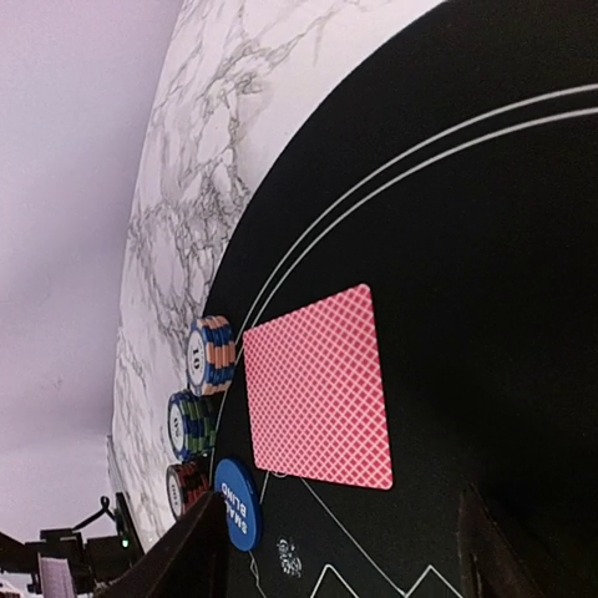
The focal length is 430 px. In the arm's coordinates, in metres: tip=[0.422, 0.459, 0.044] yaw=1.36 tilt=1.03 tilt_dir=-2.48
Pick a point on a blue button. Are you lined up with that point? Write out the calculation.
Blue button: at (232, 479)
Going straight down, the gripper lands at: (419, 489)
Offset right in the picture ≈ -0.118 m
Offset up in the picture ≈ -0.024 m (as if seen from straight overhead; perspective puts the point's pixel above the landing spot)
Picture right, in the arm's axes = (cos(yaw), sin(yaw)) = (cos(1.36), sin(1.36)) = (0.209, 0.978)
Picture up, in the arm's axes = (-sin(yaw), cos(yaw)) = (-0.978, 0.209)
Move = offset right × picture right + offset up × picture up = -0.118 × (0.209, 0.978) + (-0.024) × (-0.978, 0.209) = (-0.001, -0.120) m
New position = tip + move = (0.422, 0.459) + (-0.001, -0.120) = (0.421, 0.339) m
Distance to move = √((-0.001)² + (-0.120)²) = 0.120 m
Lined up (within 0.02 m)? 0.120 ≥ 0.02, so no
